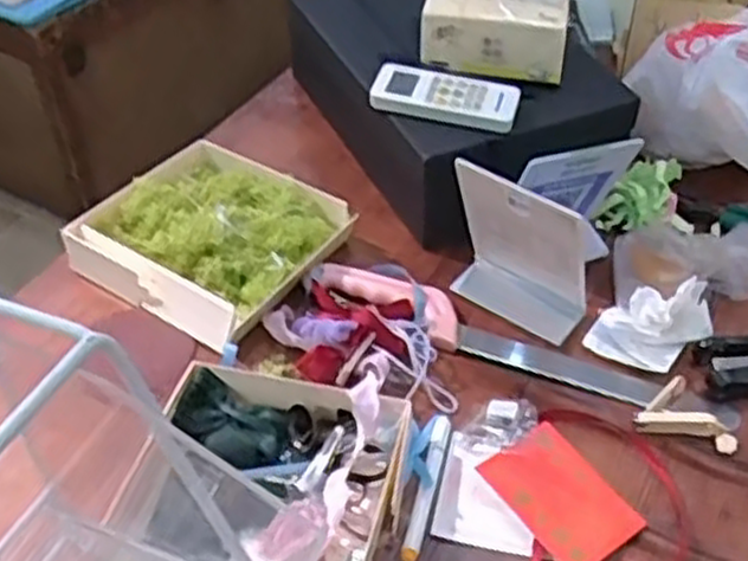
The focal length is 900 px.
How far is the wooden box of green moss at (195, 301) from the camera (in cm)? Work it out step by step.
Edge pixels: (60, 234), (356, 214)
Actual span: about 27.5 cm
Span in the image = sqrt((356 - 60)^2 + (234 - 214)^2) = 297 px
Depth = focal length * actual span / span in the image = 900 * 27.5 / 297 = 83.3 cm
